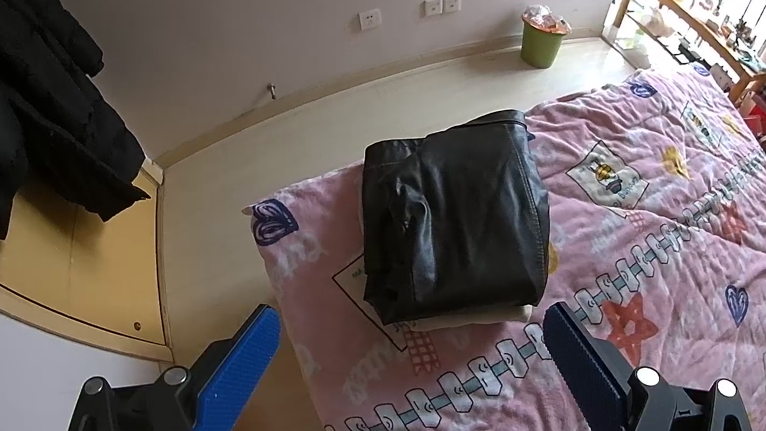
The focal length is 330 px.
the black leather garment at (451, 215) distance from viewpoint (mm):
512
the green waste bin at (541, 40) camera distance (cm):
135
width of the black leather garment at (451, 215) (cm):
31
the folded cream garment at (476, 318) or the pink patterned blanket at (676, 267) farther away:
pink patterned blanket
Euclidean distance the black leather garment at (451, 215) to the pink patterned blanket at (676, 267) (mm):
552
